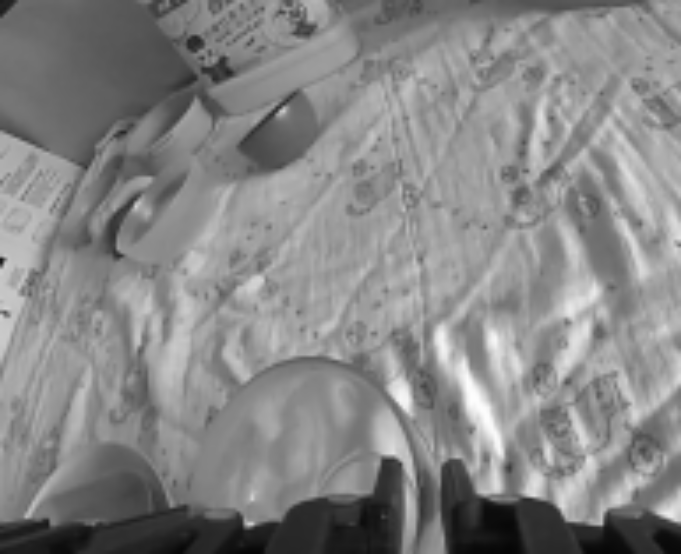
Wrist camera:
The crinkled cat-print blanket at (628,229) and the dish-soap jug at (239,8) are 36.3 centimetres apart.
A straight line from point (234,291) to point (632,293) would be 24.1 centimetres long.
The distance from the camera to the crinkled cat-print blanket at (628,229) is 24.4 centimetres.
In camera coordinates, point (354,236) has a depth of 34.2 centimetres.
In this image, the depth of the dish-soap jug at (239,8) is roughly 44.1 centimetres.
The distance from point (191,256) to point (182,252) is 0.8 centimetres.
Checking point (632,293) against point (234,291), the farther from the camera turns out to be point (234,291).
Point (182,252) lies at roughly 41.9 centimetres from the camera.
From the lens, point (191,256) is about 41.8 centimetres away.
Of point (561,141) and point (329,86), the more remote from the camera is point (329,86).
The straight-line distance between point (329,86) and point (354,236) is 18.0 centimetres.
